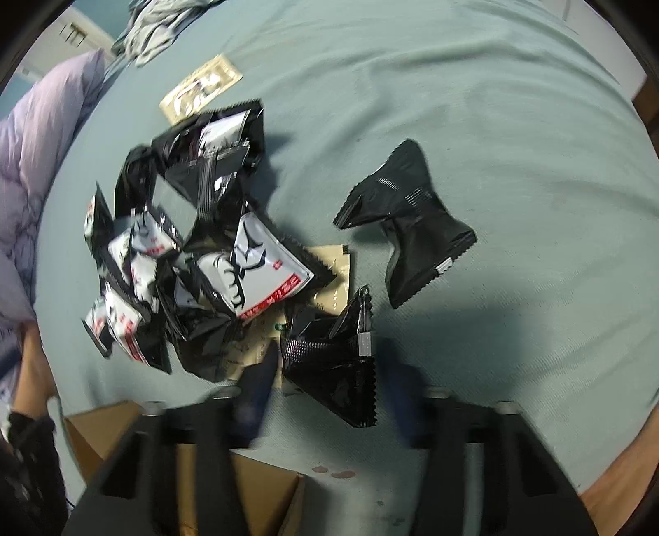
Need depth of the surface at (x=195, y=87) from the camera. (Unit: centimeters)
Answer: 14.7cm
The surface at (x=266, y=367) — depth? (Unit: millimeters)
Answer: 92mm
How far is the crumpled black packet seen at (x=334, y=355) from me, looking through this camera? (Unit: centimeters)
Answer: 8.9cm
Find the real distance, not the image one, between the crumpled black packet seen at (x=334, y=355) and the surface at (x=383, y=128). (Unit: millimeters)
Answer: 111mm
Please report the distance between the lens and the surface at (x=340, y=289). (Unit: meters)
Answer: 0.105m
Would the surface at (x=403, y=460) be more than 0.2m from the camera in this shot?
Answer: no
